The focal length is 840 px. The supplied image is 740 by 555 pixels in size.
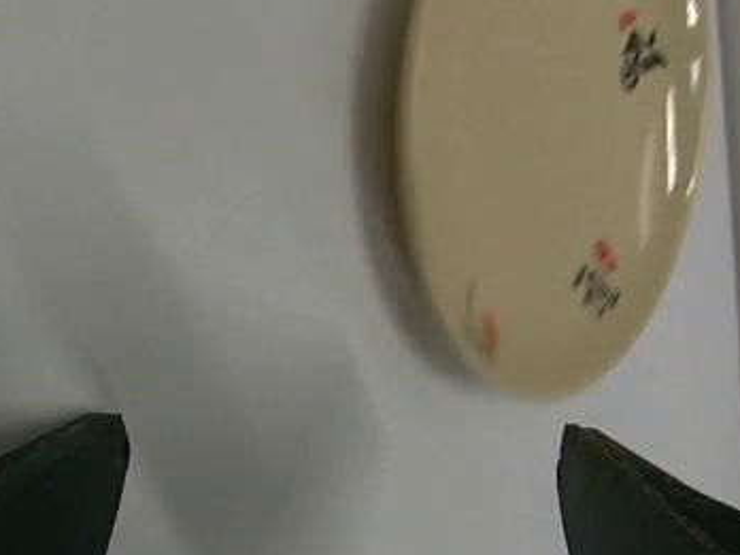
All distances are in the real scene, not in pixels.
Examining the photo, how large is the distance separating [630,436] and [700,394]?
63 mm

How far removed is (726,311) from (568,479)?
25.9 cm

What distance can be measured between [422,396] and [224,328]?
0.223ft

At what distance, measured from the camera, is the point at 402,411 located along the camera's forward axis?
211 mm

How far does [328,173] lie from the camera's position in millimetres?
183

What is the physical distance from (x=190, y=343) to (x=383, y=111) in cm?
7.1

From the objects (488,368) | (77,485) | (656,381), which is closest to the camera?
(77,485)

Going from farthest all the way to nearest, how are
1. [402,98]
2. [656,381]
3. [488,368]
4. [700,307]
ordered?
[700,307] > [656,381] > [488,368] > [402,98]

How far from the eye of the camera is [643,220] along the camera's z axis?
11.20 inches

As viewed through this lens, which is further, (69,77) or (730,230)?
(730,230)

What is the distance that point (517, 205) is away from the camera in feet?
0.751

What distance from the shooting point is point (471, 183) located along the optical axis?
21.2cm

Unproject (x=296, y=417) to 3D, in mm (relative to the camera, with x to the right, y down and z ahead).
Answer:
(-16, 31, 184)

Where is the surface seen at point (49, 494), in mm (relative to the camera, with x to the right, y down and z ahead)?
(-46, 31, 118)

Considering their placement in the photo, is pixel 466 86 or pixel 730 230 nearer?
pixel 466 86

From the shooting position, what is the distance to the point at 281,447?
0.182 m

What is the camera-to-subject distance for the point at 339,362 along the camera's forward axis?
0.192 m

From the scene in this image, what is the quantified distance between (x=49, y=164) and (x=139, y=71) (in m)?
0.024

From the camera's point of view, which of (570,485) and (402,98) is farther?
(402,98)

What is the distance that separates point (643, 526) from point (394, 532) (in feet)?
0.407

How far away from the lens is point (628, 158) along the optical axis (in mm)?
272

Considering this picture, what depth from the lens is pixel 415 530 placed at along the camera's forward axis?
22.2 centimetres

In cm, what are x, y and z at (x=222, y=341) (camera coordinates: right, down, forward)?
(-3.0, 1.3, 16.7)
